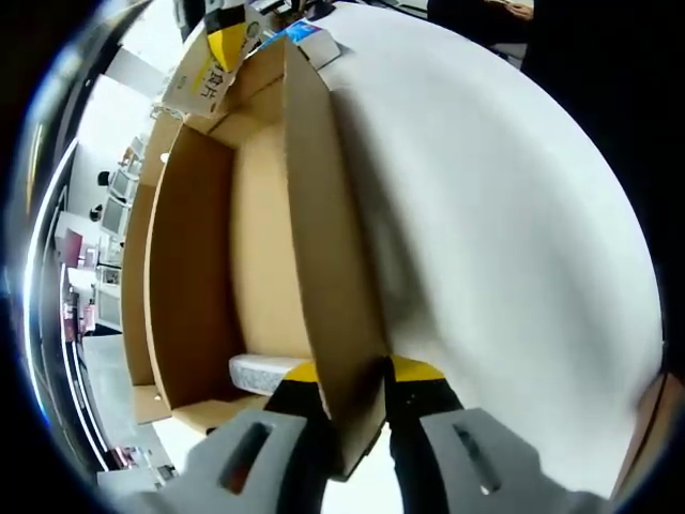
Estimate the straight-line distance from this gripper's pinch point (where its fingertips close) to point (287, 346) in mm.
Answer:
69

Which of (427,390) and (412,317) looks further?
(412,317)

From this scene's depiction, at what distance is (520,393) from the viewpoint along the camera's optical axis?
0.100 metres

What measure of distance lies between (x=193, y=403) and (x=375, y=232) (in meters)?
0.205

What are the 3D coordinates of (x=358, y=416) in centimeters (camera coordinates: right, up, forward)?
(0.1, -6.1, 7.2)

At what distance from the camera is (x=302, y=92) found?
11.6 cm

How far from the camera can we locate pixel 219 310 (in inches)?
7.27

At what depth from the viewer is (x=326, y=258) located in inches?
3.58

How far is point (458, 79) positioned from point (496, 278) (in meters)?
0.186

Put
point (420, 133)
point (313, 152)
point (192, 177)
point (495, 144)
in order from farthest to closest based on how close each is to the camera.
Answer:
point (192, 177) → point (420, 133) → point (495, 144) → point (313, 152)

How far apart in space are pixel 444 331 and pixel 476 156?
0.408 feet

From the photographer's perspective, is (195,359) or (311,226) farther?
(195,359)

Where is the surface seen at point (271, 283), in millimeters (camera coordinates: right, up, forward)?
(-71, -20, 180)

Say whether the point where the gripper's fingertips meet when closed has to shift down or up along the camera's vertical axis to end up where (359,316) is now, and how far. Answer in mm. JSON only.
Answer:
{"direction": "up", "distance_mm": 23}

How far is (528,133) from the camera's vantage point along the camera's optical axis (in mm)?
120

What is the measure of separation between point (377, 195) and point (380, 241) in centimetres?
3.5

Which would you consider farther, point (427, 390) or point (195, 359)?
point (195, 359)

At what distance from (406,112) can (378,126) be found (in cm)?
2.8

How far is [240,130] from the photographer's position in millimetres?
213

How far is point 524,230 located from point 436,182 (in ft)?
0.232

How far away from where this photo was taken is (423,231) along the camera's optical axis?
144 millimetres

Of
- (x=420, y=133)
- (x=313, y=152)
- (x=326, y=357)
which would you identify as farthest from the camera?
(x=420, y=133)

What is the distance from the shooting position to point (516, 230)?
120 mm

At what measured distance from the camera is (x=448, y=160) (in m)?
0.143

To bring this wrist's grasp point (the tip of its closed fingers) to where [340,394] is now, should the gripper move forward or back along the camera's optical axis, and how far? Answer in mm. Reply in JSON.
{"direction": "back", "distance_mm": 56}

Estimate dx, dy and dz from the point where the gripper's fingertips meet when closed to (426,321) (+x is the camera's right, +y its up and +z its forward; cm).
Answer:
(4.7, 1.1, 1.0)

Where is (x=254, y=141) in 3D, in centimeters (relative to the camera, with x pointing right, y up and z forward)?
(-12.3, 14.3, 22.8)
